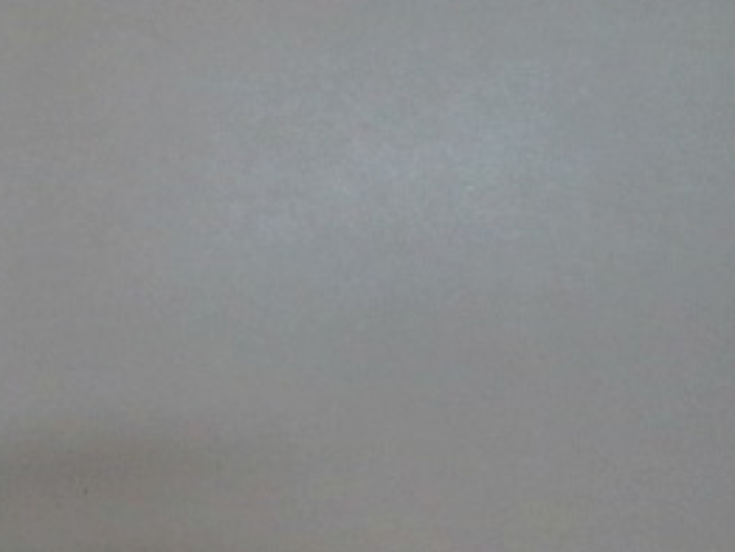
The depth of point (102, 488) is 57.3 centimeters.
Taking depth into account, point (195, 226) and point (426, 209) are 12.4 centimeters apart.
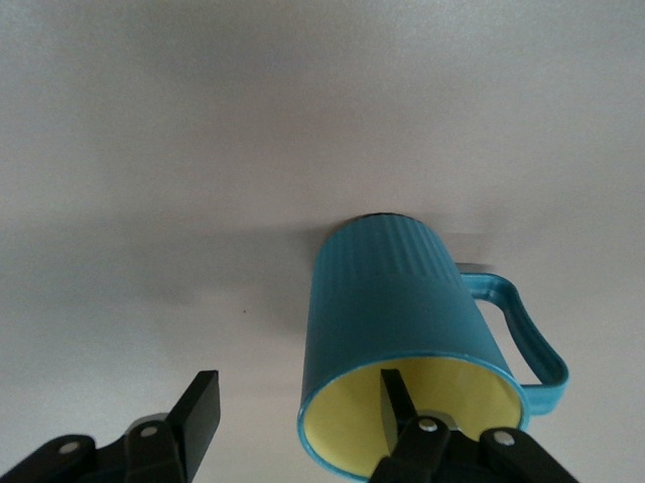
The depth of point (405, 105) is 17.0 centimeters.
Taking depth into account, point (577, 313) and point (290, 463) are 24.8 centimeters apart.
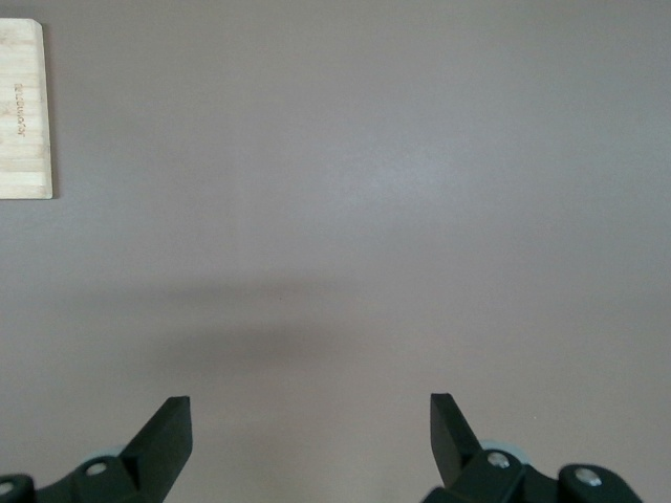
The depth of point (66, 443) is 60.8 centimeters.
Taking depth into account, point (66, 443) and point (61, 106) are 49.8 centimeters apart.
